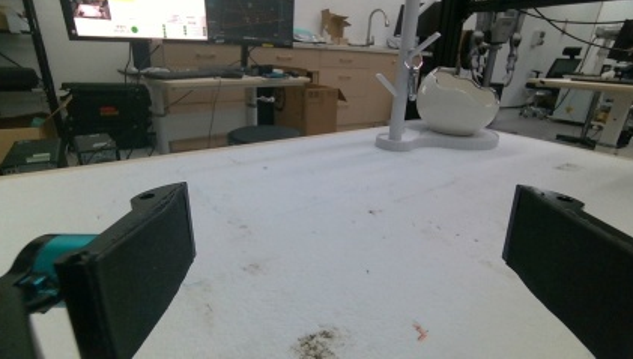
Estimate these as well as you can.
distance from camera to point [349, 15] (cm)? A rough figure will do.
324 centimeters.

Checking: how far is point [465, 215] from my camera right now (cm)? A rough figure will do.
30 centimeters.

Camera distance of point [0, 129] (cm)? A rough figure will do.
178 centimeters.

Pick the nearer of point [268, 236] and point [266, 278].
Point [266, 278].

Point [561, 301] — depth (cm)? A rough figure will do.
7 centimeters.

How far do you reckon point [349, 15] is from point [465, 215] (cm)? A rough figure will do.
338 centimeters.

What's the range from the camera to point [271, 289] (cm)? A rough figure will do.
20 centimeters.

Estimate the distance that separates point [0, 129] and point [266, 278]. [cm] A rough figure will do.
234 centimeters.

